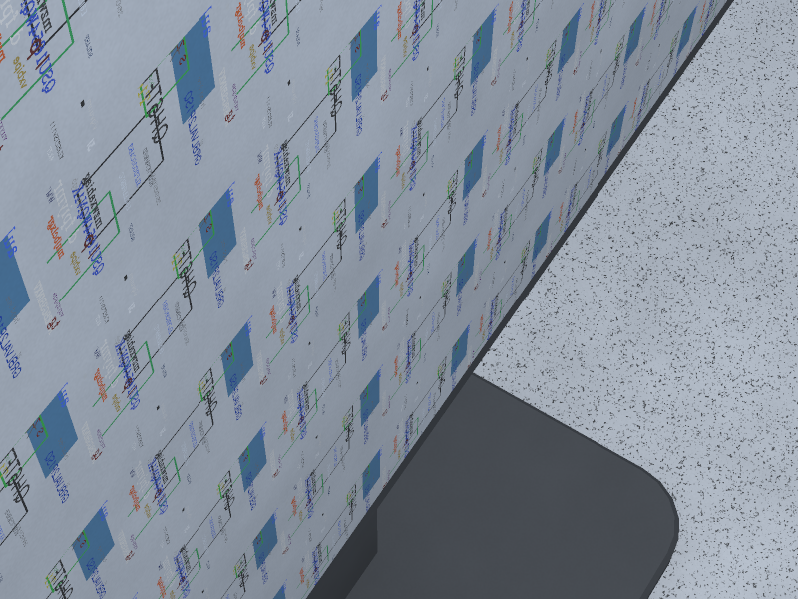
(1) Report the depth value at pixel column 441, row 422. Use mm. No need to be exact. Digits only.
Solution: 666
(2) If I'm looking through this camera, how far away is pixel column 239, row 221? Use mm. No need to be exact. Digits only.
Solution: 343
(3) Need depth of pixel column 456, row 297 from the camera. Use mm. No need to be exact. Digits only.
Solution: 518
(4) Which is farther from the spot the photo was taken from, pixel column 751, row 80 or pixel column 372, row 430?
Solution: pixel column 751, row 80
